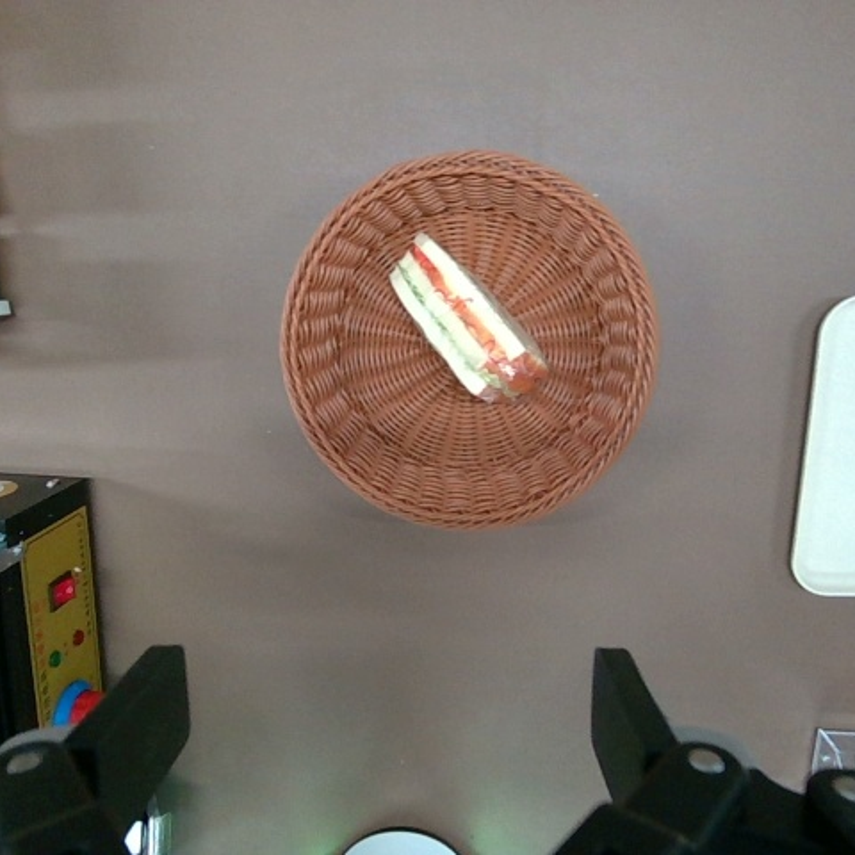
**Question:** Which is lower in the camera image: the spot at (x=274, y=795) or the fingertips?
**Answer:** The spot at (x=274, y=795)

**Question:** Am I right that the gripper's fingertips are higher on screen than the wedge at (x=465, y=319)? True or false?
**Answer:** False

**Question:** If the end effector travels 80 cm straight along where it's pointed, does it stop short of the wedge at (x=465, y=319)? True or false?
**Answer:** False

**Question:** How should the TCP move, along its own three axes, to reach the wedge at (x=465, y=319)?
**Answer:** Right by 2.7 cm, then up by 7.9 cm, then forward by 33.8 cm

